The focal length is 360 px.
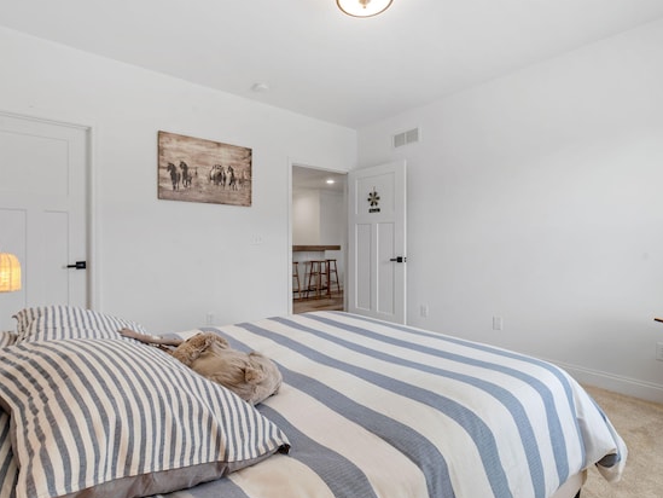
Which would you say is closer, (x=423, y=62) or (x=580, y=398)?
(x=580, y=398)

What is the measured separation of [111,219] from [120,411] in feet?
8.93

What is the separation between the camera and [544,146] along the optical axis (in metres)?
3.03

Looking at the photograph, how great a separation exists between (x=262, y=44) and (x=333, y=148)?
1.89 m

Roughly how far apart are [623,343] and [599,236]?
799mm

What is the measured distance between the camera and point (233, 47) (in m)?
2.74

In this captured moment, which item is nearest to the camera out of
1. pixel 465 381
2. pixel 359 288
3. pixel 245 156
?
pixel 465 381

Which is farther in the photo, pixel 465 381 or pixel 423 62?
pixel 423 62

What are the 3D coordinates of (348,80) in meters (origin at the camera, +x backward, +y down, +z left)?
(-3.29, -1.55, -0.15)

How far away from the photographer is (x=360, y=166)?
4.68 m

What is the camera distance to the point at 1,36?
2.47m

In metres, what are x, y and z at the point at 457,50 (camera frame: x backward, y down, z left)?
(-2.81, -1.55, -0.98)

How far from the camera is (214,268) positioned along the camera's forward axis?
137 inches

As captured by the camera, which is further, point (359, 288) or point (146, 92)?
point (359, 288)

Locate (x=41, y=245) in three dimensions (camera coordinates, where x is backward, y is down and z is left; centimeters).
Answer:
(-265, -2, 217)

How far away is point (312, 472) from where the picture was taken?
72 centimetres

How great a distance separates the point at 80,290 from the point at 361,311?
9.70ft

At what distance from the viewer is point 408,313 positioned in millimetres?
4069

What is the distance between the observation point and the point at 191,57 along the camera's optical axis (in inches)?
113

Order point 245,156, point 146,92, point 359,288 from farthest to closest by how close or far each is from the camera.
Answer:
point 359,288, point 245,156, point 146,92

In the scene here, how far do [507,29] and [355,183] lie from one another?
7.64 ft

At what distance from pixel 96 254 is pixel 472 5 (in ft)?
10.6

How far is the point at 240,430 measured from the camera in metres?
0.74
